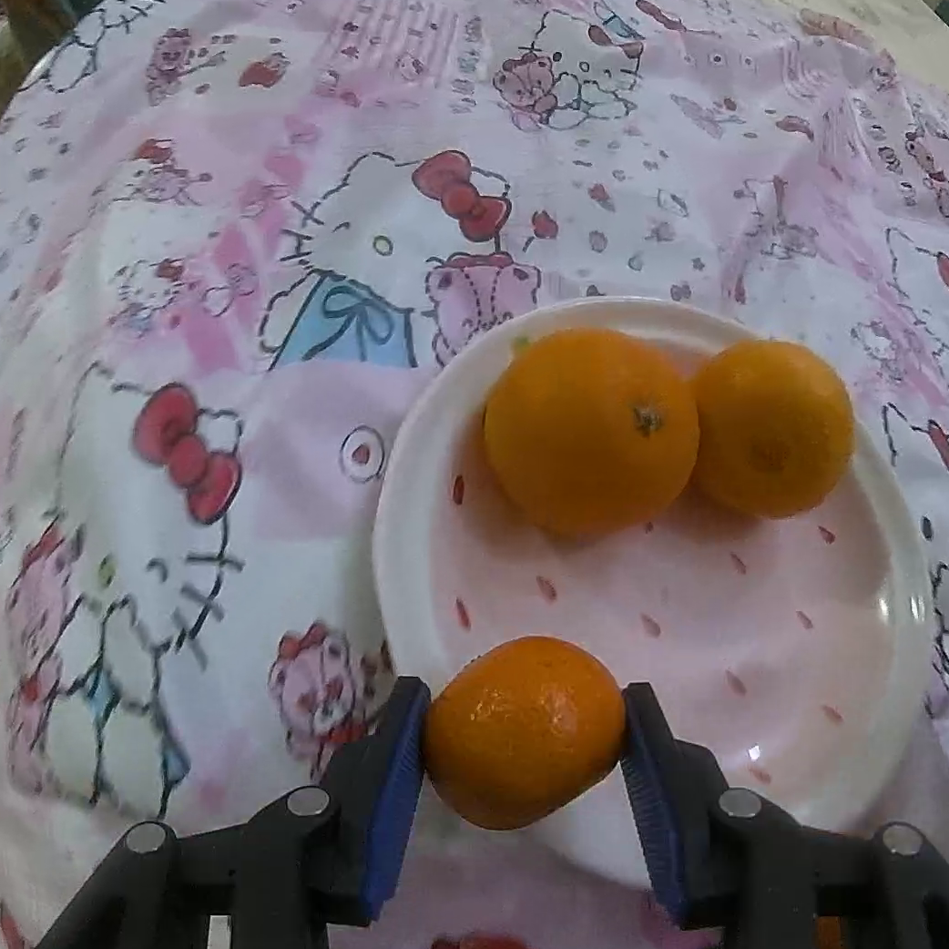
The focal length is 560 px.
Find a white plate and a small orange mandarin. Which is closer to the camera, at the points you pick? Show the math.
White plate: pixel (864, 698), depth ≈ 16.8 cm
Small orange mandarin: pixel (523, 730), depth ≈ 9.8 cm
Comparison: 9.8 < 16.8
Closer to the camera: small orange mandarin
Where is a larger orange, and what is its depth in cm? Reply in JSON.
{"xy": [591, 430], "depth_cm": 14.1}
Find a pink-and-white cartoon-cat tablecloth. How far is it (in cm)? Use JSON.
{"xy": [172, 535], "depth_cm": 14.0}
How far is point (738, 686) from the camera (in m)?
0.177
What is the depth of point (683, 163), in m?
0.225
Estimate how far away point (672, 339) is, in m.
0.195
